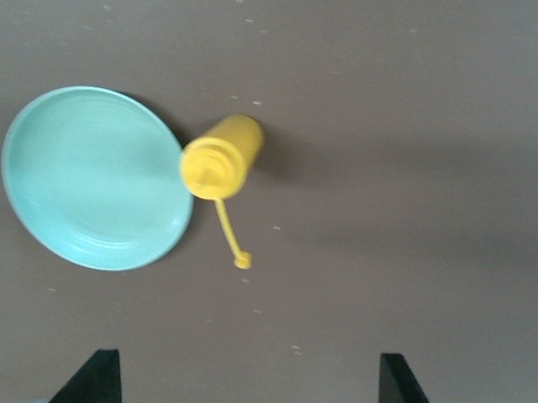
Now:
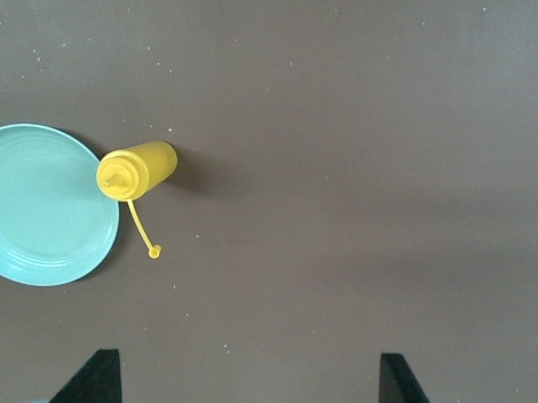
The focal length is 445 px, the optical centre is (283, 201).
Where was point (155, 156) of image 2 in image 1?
[244, 140]
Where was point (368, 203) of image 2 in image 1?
[483, 206]
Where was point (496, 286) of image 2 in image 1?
out of view
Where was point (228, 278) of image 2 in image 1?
[307, 277]
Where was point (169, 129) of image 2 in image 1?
[256, 102]
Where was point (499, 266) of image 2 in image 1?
out of view
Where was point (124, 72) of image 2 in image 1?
[207, 29]
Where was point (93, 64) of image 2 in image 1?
[170, 17]
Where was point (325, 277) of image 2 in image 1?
[419, 285]
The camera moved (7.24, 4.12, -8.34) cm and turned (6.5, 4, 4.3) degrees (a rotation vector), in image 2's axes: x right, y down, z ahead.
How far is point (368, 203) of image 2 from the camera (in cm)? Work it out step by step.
Match in image 1: (483, 206)
Lens distortion: small
Corrected for the turn = (483, 206) rotated by (-6.5, -4, -4.3) degrees = (449, 242)
Parallax in x = 449 - 368 = 81 px
Pixels from centre = 449 - 283 = 166 px
Depth = (focal length * move right - pixels from centre * move ahead) / parallax = (445 * 7.24 - 166 * (-8.34)) / 81 = (3221.8 - (-1384.44)) / 81 = 4606.24 / 81 = 56.9 cm
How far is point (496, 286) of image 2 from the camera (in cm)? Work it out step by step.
Match in image 1: out of view, so can't triangulate
Estimated depth: about 58.9 cm
